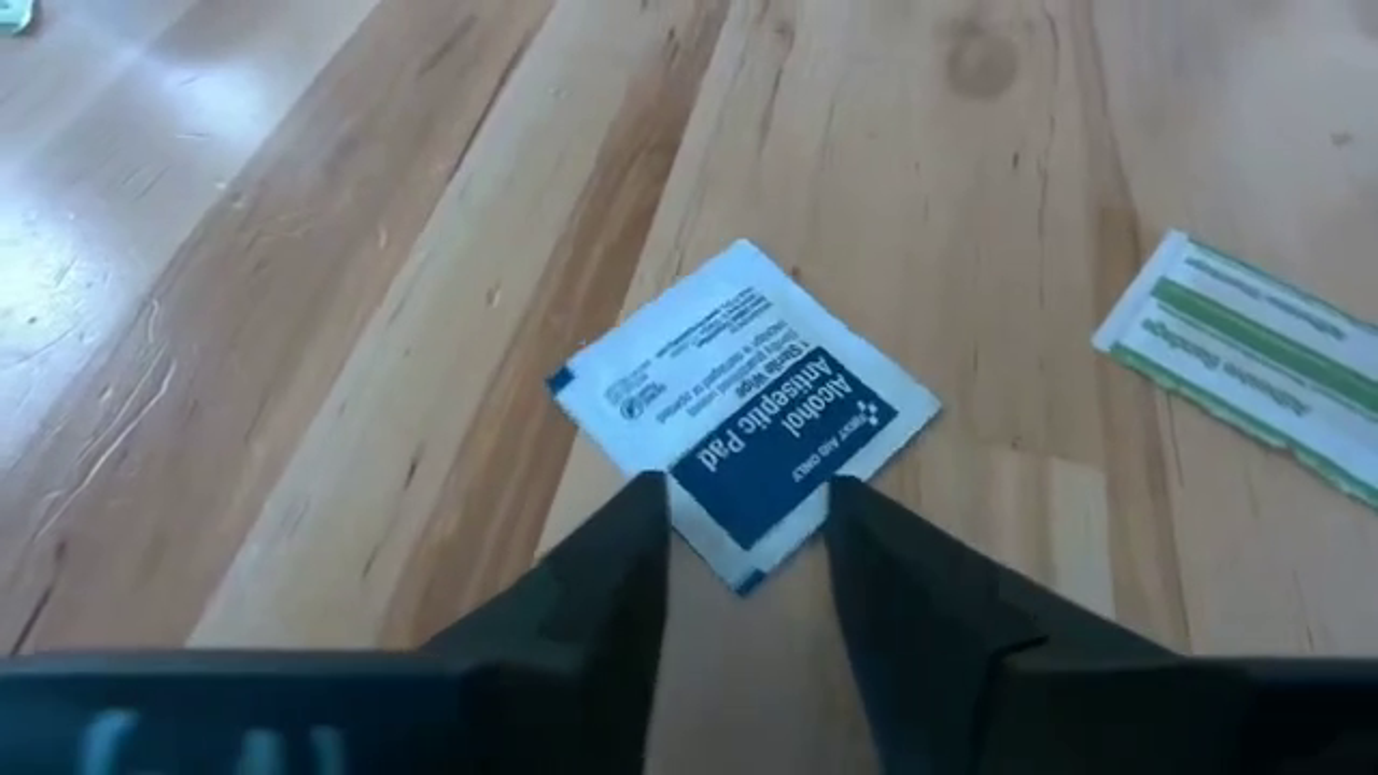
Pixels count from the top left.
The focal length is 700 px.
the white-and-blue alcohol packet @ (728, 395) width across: 3.7 cm
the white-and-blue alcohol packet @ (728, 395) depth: 9.9 cm
